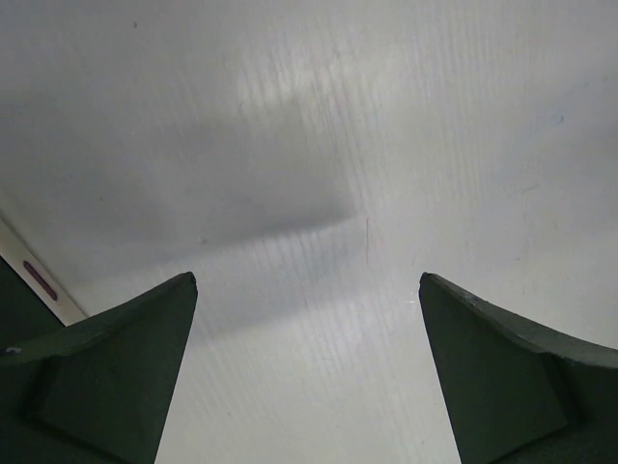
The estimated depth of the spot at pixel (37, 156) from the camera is 13 cm.
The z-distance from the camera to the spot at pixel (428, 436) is 27 cm.
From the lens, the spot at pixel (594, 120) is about 19 cm away.
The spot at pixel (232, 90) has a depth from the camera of 14 cm.
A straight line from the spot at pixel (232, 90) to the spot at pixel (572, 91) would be 16 cm long.
